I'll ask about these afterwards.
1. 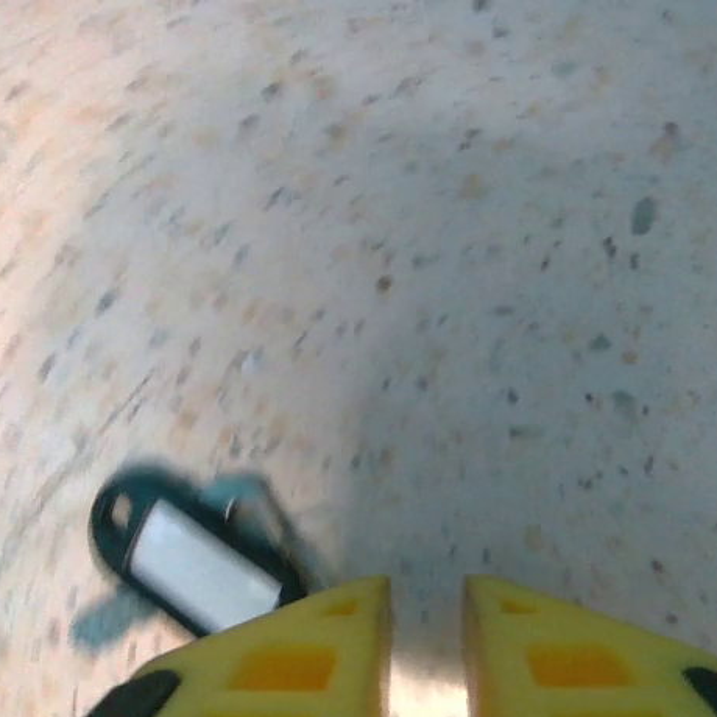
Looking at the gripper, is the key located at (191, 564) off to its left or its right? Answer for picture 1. left
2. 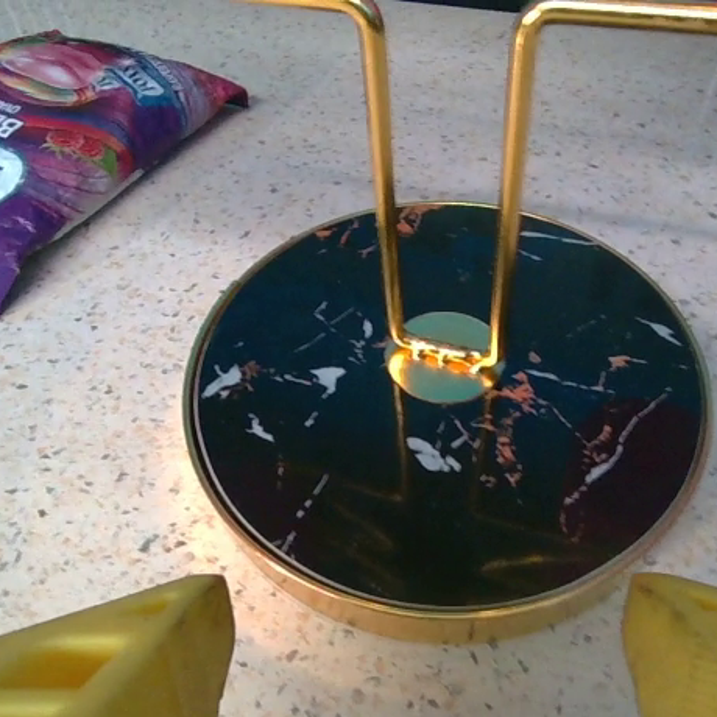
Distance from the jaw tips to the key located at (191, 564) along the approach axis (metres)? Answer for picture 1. 0.017 metres
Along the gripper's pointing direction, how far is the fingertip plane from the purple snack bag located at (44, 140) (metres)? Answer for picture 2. 0.197 metres
